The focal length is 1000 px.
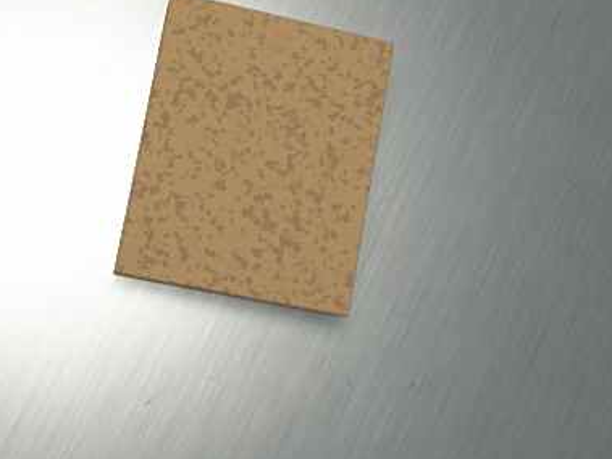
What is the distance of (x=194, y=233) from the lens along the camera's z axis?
1.391 ft

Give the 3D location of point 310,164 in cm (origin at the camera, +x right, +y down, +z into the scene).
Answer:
(0.2, -2.9, 43.7)

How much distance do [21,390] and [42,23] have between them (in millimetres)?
163

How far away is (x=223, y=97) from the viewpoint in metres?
0.431

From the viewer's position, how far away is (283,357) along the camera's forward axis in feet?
1.499

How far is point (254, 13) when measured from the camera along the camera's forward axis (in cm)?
43.7

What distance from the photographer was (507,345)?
48.2 centimetres

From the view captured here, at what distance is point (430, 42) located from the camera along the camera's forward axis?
484mm

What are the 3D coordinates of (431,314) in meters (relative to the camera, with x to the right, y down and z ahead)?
(0.059, 0.040, 0.474)

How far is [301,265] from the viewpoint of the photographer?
0.433 m

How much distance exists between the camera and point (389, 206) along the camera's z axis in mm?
473

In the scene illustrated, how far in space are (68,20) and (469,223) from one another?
211mm
